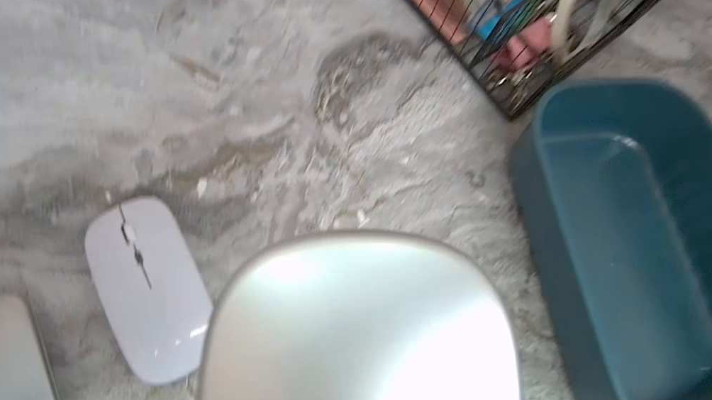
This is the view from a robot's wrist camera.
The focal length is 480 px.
Question: compared to the storage box @ (x=649, y=259), is the silver mouse @ (x=354, y=362) closer to or farther from the camera?
Answer: closer

Question: With the storage box @ (x=649, y=259) as the goal, is the required motion of the white mouse @ (x=143, y=289) to the left or to the right in the image?
Answer: right

Question: compared to the white mouse @ (x=143, y=289), is the silver mouse @ (x=354, y=362) farther from or closer to the camera?
Answer: closer

Question: If the silver mouse @ (x=354, y=362) were picked up and set down at the white mouse @ (x=143, y=289), which way would it have moved across the image: left or right?
Answer: left

